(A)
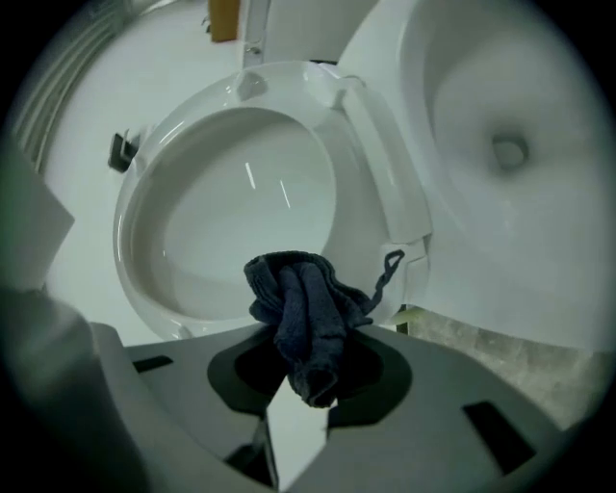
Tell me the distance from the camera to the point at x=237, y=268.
Around 6.4 inches.
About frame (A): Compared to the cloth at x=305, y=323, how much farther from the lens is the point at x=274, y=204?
Around 3.2 inches.
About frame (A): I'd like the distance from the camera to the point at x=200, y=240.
Around 6.3 inches.
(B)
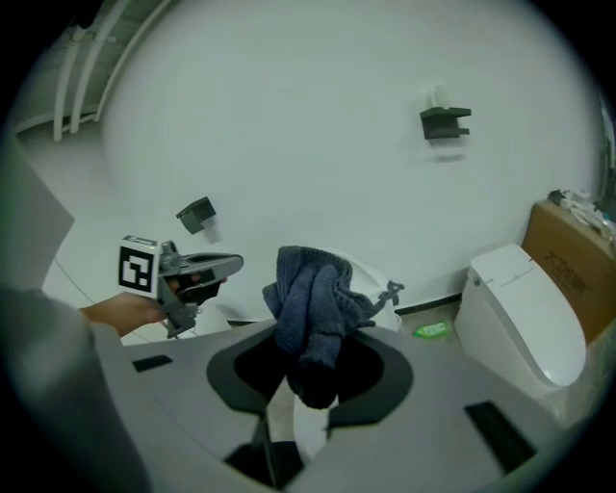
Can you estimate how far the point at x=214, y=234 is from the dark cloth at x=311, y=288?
Around 33.3 inches.
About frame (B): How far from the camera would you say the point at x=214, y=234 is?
Around 28.8 inches.
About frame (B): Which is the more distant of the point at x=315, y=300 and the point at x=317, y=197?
The point at x=317, y=197.
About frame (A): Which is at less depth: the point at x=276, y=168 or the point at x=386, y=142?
The point at x=386, y=142.
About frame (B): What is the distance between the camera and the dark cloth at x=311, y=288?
Around 3.6 inches.
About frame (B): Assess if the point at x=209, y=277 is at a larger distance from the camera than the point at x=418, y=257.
No.
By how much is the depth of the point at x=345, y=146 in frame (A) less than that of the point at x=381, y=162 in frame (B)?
12.2 inches.
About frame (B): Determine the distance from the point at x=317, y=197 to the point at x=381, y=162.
Around 11.0 inches.
